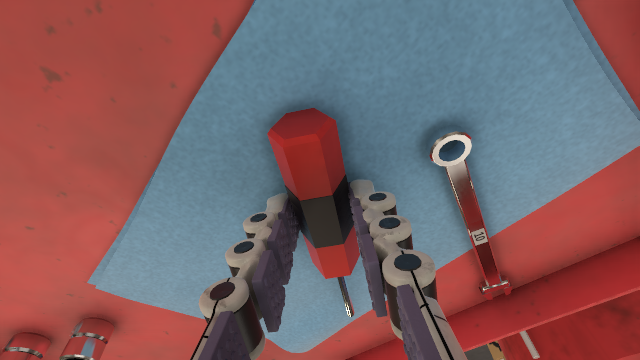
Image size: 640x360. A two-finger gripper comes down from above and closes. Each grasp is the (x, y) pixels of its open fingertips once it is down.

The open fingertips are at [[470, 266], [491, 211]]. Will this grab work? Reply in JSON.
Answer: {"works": false, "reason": "slips"}

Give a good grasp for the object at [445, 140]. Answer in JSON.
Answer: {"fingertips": [[449, 239], [502, 220]]}

